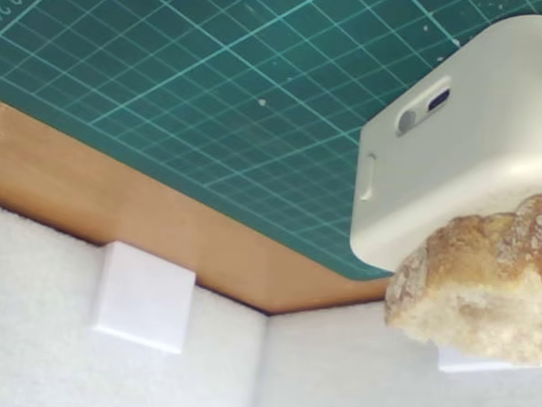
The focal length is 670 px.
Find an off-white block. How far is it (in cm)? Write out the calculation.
Position in the image: (145, 285)
Endpoints: (136, 342), (151, 255)
Apparent size = √((151 - 136)² + (342 - 255)²) = 88 px
Real size ≈ 7.0 cm
Distance = focal length × real size / apparent size = 670 × 7.0 / 88 = 53.3 cm
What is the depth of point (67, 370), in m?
0.490
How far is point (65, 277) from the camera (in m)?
0.498
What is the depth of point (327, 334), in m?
0.585
